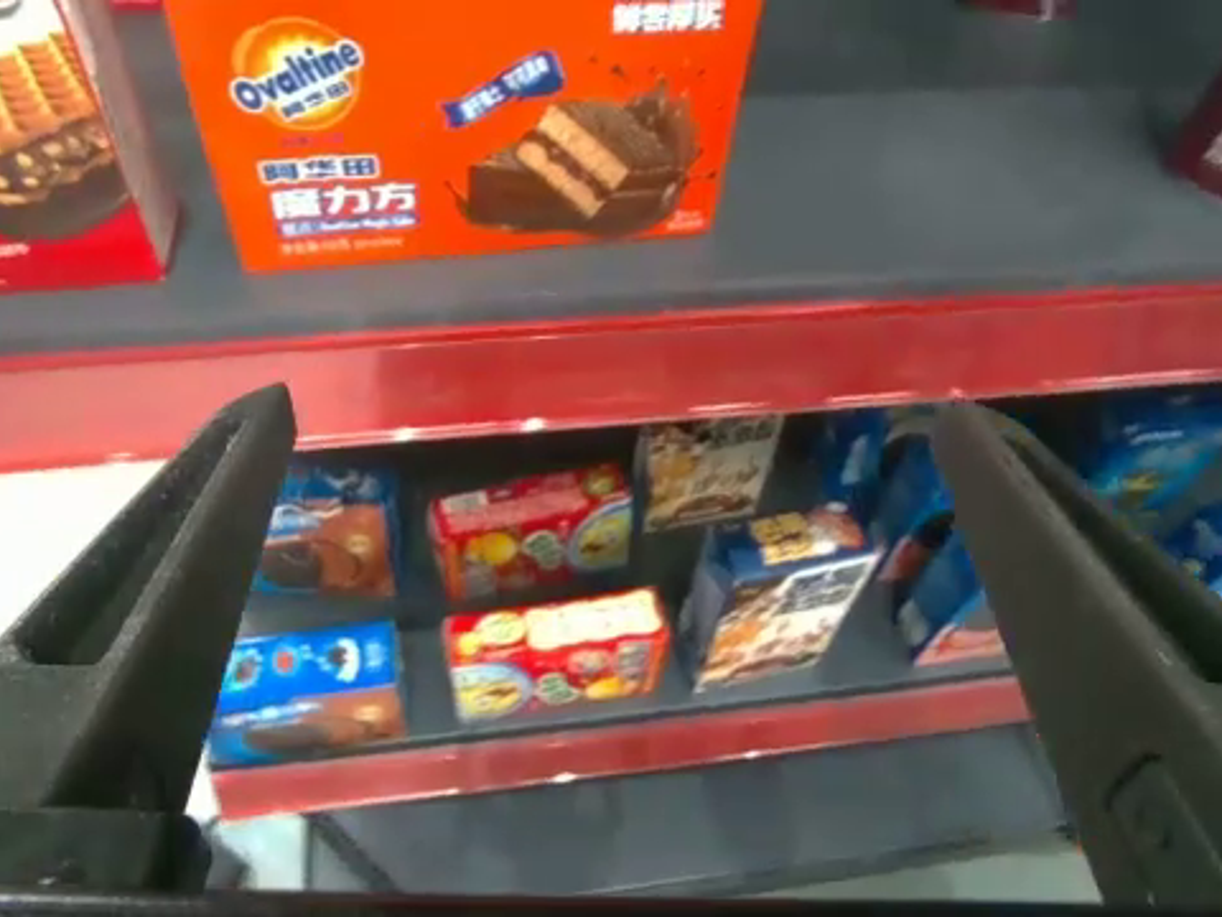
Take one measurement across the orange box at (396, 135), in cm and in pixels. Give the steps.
Real span ≈ 17.2 cm
Edges: (202, 135), (729, 135)
Span in the image = 729 - 202 = 527 px
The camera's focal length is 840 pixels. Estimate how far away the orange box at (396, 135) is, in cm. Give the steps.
Distance from the camera = focal length · real span / span in the image = 840 · 17.2 / 527 = 27.4 cm
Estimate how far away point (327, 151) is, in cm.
26.7
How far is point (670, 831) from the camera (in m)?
1.022
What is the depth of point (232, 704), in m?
0.535
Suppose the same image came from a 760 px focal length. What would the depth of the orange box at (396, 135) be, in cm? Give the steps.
Distance from the camera = focal length · real span / span in the image = 760 · 17.2 / 527 = 24.8 cm
